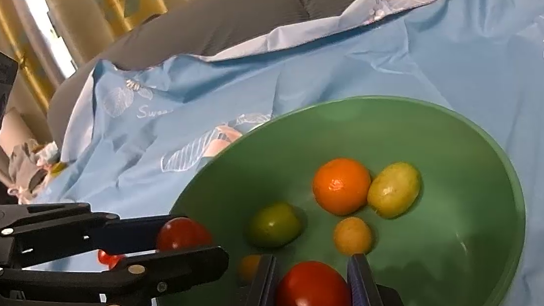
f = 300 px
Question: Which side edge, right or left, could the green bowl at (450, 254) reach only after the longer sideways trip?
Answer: left

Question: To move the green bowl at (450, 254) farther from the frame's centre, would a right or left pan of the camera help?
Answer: left

